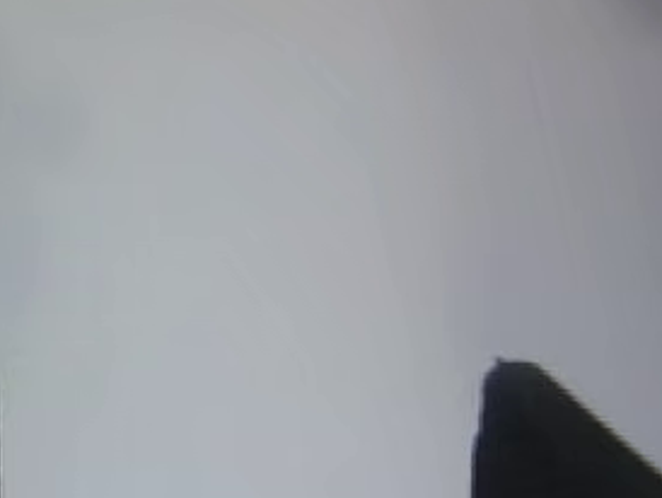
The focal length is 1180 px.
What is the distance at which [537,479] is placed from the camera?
4.06 inches

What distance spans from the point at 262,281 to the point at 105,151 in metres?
0.065

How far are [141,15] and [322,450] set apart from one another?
14.6 cm

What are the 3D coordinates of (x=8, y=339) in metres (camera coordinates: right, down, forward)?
(-0.102, 0.029, 0.374)

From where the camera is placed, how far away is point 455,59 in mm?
362

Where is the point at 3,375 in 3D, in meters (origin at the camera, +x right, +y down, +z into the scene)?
(-0.104, 0.040, 0.374)

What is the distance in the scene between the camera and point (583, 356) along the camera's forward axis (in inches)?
14.01

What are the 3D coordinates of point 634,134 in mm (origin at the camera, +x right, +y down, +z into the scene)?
(88, -34, 356)

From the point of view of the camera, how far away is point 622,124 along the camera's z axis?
1.170ft

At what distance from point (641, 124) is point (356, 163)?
8.3 cm

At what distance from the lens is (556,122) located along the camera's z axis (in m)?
0.358

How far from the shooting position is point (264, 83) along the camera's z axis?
36.8 centimetres

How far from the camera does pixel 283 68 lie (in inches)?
14.46

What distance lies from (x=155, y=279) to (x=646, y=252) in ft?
0.477

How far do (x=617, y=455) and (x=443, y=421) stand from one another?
0.258m

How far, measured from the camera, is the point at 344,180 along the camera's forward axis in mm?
364

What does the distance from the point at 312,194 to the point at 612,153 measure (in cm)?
8.8

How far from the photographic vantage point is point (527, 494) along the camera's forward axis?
10.5 cm
